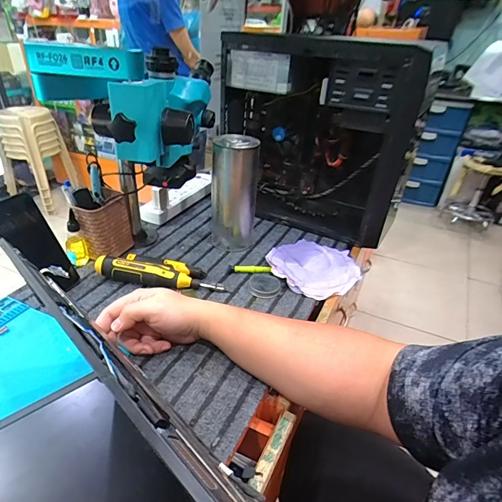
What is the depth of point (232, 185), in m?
0.649
